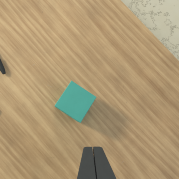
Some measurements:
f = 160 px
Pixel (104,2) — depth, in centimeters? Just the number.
30.2

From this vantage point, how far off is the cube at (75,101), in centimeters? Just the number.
22.1

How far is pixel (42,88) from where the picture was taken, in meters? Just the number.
0.257

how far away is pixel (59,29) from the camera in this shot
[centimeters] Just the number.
27.8

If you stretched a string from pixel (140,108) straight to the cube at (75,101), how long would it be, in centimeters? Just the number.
12.6

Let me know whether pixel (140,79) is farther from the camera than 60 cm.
no

